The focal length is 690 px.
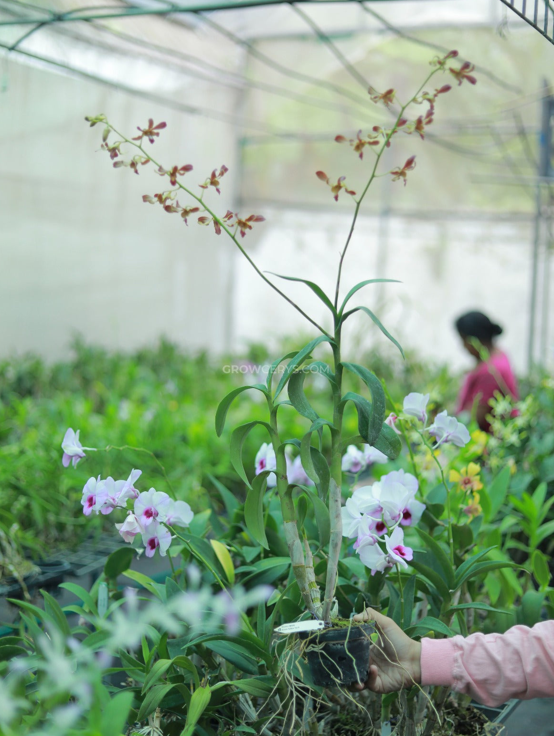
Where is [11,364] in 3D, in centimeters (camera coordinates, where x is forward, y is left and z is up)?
(419, 161, 2)

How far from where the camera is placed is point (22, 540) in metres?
1.95

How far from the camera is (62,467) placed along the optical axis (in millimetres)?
2407

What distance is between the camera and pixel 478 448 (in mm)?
1779

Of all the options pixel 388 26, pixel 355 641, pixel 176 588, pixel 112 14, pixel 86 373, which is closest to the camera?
pixel 355 641

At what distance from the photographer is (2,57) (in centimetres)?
404

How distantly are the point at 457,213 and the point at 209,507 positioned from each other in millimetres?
5486

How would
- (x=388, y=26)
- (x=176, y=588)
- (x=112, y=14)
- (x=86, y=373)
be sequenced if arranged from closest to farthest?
(x=176, y=588) < (x=112, y=14) < (x=388, y=26) < (x=86, y=373)

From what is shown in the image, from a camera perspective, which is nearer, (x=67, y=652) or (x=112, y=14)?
(x=67, y=652)

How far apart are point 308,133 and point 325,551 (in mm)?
6620

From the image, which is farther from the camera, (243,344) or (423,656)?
(243,344)

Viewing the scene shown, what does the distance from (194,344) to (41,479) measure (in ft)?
16.5

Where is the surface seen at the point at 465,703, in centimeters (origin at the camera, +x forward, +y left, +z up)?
(127, -35, -61)

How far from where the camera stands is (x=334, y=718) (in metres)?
1.19

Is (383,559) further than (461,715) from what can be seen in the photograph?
No

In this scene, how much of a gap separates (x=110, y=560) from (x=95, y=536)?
90 centimetres

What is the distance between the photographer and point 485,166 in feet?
22.9

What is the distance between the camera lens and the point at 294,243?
7539mm

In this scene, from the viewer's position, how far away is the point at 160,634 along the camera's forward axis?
116 centimetres

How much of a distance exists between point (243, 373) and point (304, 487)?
12.9 ft

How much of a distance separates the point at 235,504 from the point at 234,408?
7.11 ft

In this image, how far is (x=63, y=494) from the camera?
233cm

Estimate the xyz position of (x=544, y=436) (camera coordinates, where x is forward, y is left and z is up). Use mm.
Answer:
(2518, -972, -247)
